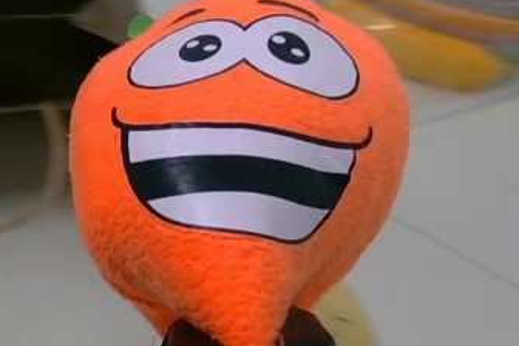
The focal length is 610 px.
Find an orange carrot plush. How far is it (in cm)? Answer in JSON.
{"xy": [240, 135], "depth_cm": 9.2}
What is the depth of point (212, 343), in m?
0.079
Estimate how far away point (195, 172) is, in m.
0.090
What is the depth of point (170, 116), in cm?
9.7
